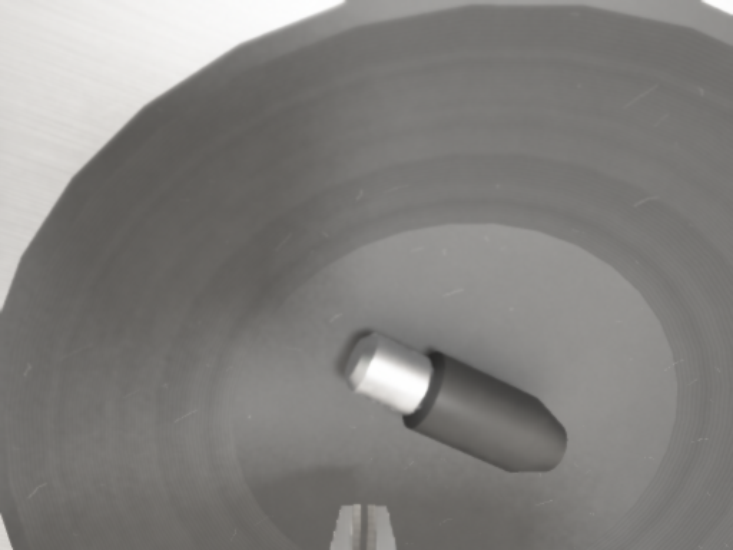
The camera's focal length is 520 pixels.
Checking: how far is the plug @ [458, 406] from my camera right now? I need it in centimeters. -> roughly 8.9 centimeters
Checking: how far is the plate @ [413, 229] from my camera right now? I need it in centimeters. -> roughly 9.2 centimeters
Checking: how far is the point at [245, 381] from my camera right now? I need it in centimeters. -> roughly 10.3 centimeters
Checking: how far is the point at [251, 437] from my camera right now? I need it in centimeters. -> roughly 10.7 centimeters
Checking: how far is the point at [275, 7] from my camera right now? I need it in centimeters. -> roughly 8.2 centimeters
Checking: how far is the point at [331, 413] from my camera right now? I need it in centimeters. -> roughly 10.6 centimeters
